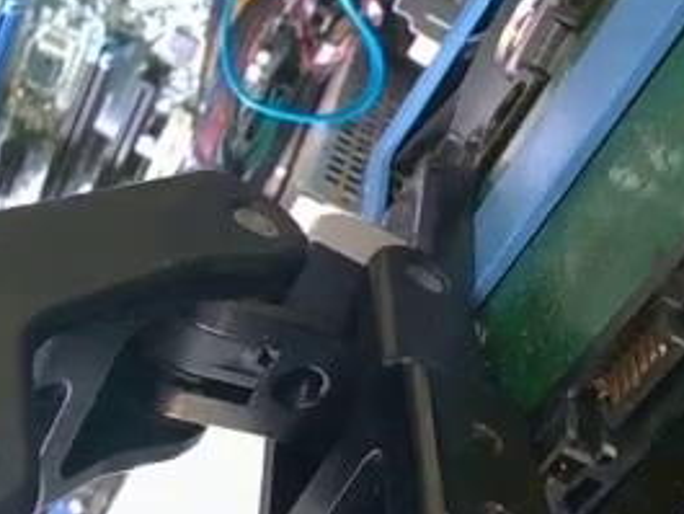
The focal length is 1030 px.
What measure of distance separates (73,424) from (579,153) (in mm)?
65

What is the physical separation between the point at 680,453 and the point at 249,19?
291 millimetres

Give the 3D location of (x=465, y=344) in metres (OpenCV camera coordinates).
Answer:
(0.013, 0.009, 0.104)

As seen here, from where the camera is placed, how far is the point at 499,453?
0.291ft

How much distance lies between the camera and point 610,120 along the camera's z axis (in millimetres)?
120

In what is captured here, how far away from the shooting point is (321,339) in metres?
0.109

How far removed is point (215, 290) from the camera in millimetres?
103

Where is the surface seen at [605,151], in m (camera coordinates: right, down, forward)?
(0.032, -0.013, 0.120)

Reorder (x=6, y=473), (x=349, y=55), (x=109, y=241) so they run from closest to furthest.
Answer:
(x=6, y=473)
(x=109, y=241)
(x=349, y=55)

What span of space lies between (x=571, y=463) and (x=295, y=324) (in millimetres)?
33

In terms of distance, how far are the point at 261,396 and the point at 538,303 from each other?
3.5 centimetres

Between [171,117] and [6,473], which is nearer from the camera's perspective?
[6,473]

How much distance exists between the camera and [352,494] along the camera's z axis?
3.74 inches

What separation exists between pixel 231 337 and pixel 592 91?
55mm

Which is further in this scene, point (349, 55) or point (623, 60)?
point (349, 55)

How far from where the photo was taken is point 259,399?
111mm

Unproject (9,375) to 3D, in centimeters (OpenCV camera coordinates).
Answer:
(-2.4, 0.9, 7.8)

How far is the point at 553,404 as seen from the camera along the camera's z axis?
11.1 cm

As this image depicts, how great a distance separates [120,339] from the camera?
9.9 centimetres

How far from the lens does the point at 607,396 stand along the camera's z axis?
0.109 metres

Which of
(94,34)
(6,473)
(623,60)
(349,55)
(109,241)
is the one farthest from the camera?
(94,34)

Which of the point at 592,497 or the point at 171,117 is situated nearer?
the point at 592,497
